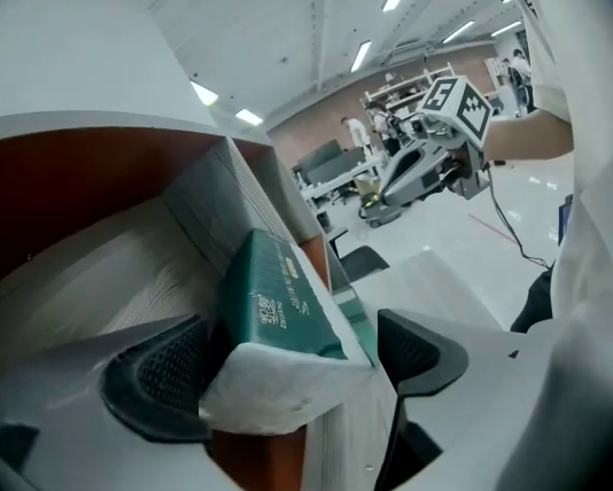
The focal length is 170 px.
Prompt: does the surface at 280,166 exceed 100 cm in distance from the camera
Answer yes or no.
Response: no

Prompt: What depth does the camera see the surface at 321,71 at? Answer in a sentence.
Response: The camera is 292.8 cm from the surface at 321,71.

Prompt: What's the straight distance from the surface at 382,291 over to the surface at 280,166? Tell me briefly.
Response: roughly 52.0 cm

Prompt: distance from the surface at 278,160 to the surface at 321,71? Answer in a sentence.
Response: It's about 460.8 cm.

Prompt: What's the length of the vector from the surface at 409,191 to the surface at 251,106? Tell me briefly.
Response: Just about 464.9 cm.

Prompt: I want to know how far the surface at 382,291 is from the camera. Tell me briefly.
Response: 57.9 cm from the camera.

